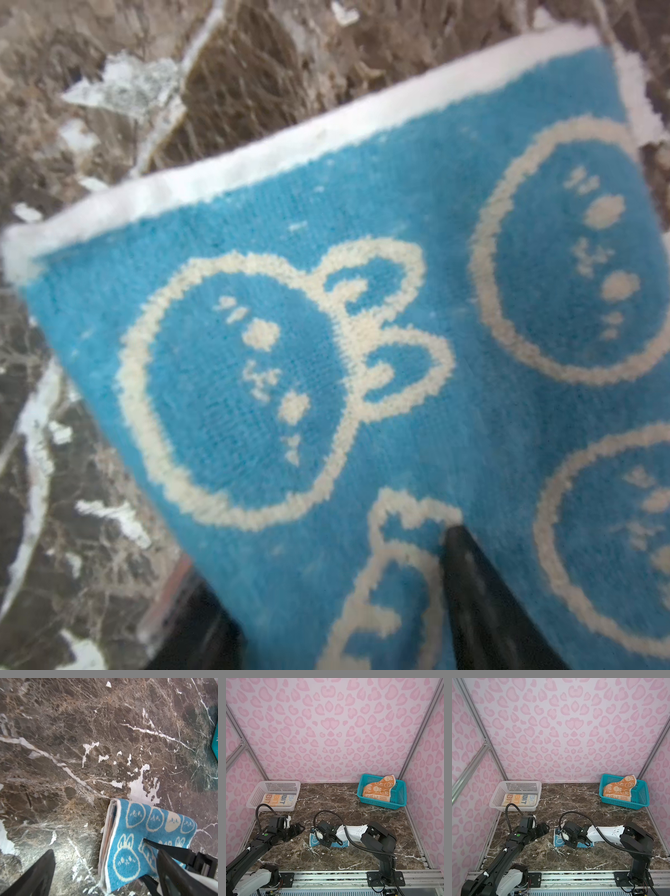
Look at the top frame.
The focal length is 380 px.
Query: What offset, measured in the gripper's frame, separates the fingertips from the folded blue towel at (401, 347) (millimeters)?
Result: Right 11 millimetres; up 48 millimetres; forward 10 millimetres.
